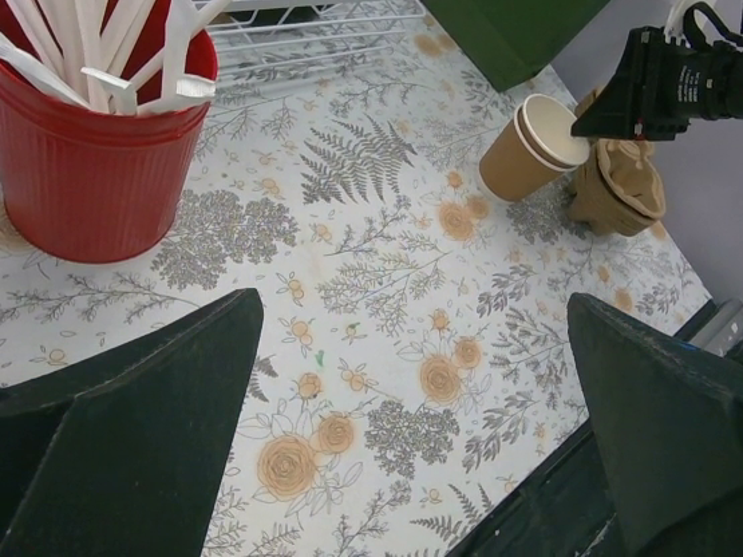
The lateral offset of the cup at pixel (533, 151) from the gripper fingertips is 11.3 centimeters right.
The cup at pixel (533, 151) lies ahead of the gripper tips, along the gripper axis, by 31.8 centimeters.
